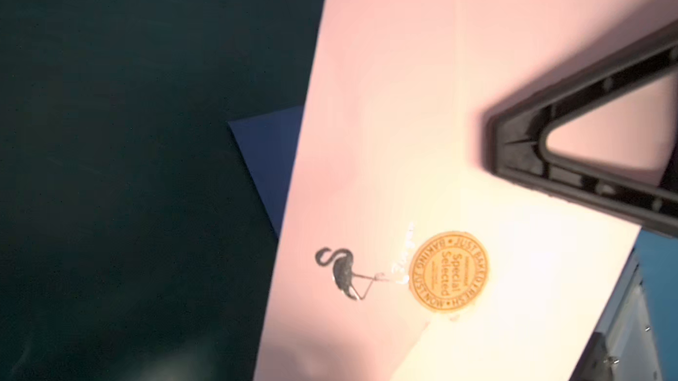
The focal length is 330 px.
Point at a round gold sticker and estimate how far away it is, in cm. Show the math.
Position in the image: (450, 259)
Endpoints: (445, 312), (453, 231)
Size in pixels = sqrt((453 - 445)^2 + (312 - 231)^2) = 81 px
Physical size: about 2.6 cm
Depth = focal length * physical size / size in pixels = 330 * 2.6 / 81 = 10.6 cm
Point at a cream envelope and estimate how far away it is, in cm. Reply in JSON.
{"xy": [476, 3], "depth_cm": 8.2}
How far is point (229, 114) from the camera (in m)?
0.154
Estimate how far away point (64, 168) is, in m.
0.118
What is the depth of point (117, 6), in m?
0.130
